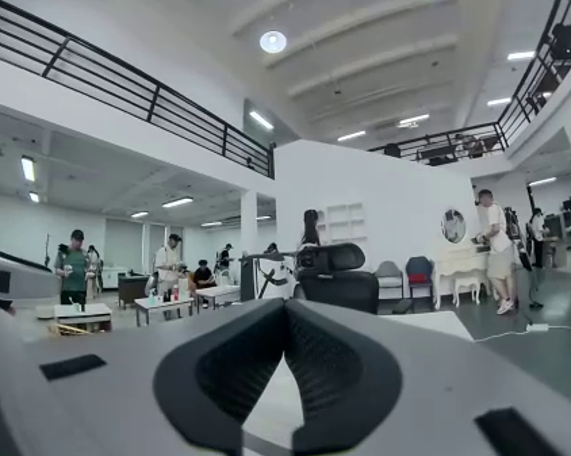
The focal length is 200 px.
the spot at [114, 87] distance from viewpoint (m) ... 1.9
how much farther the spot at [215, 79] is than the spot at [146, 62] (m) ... 1.3
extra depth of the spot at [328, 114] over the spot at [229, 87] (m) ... 3.1
